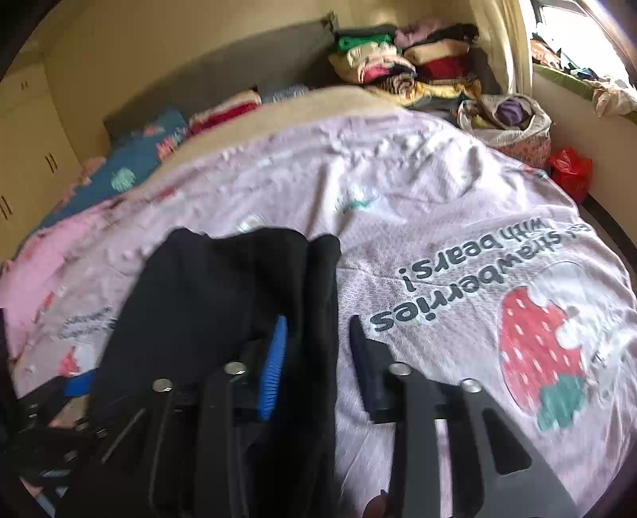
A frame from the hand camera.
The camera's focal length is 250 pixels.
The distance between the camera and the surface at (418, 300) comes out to 17 centimeters.
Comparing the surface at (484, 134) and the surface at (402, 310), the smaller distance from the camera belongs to the surface at (402, 310).
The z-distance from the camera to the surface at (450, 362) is 13 centimeters.
